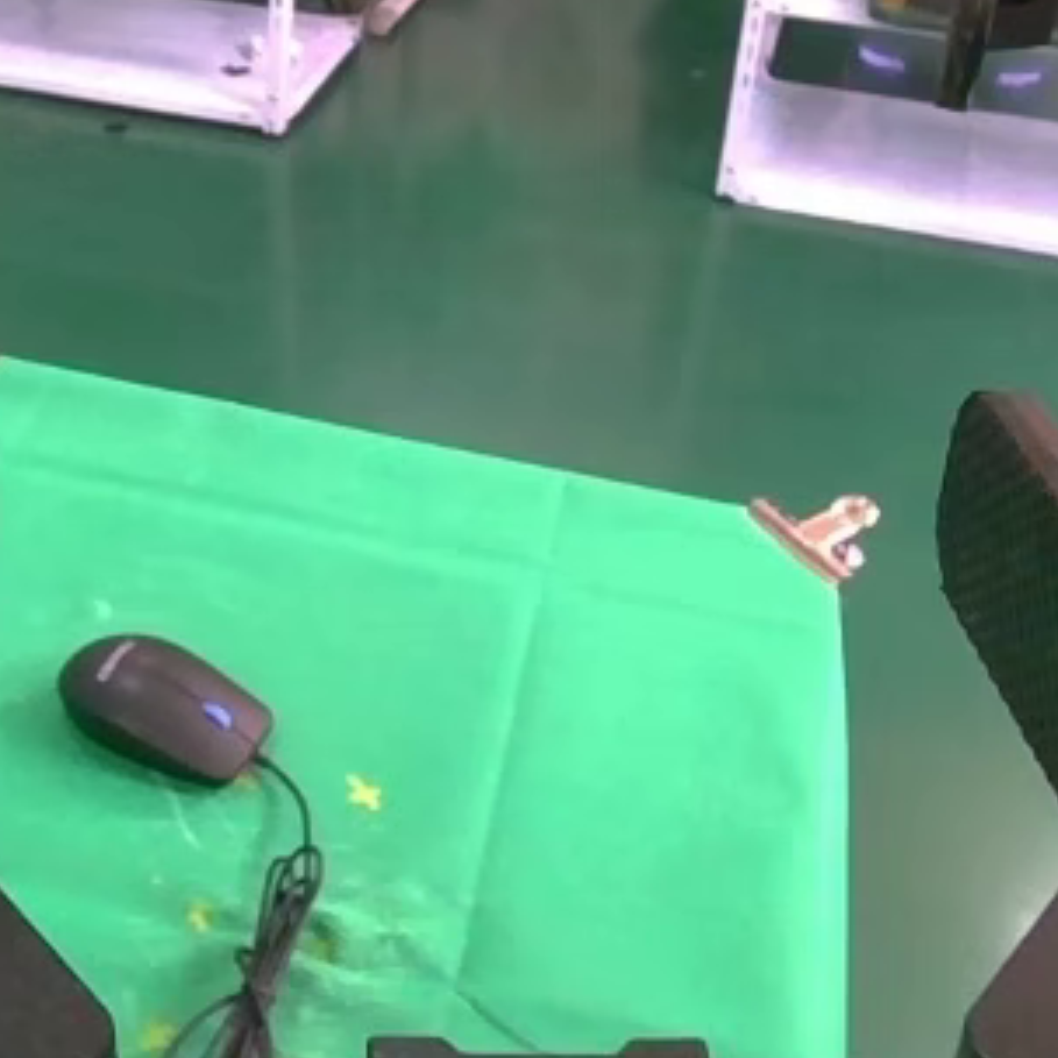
Prompt: How much jaw opening does the black mouse at (151, 700) require?
(1) 27mm
(2) 54mm
(3) 107mm
Response: (2) 54mm

